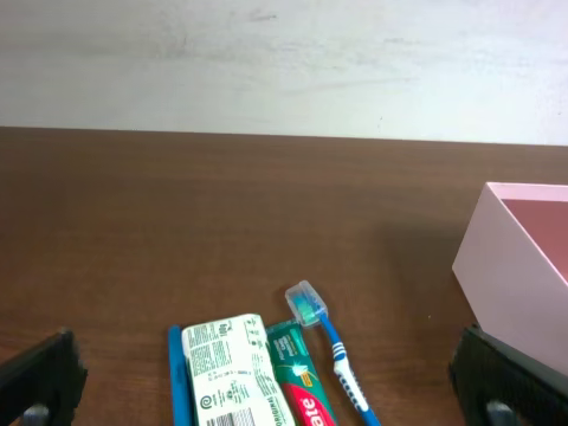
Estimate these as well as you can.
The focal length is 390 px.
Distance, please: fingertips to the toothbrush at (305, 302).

215 mm

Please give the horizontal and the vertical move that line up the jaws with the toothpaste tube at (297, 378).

18 mm to the right, 131 mm down

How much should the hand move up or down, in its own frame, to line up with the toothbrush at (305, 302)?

125 mm down

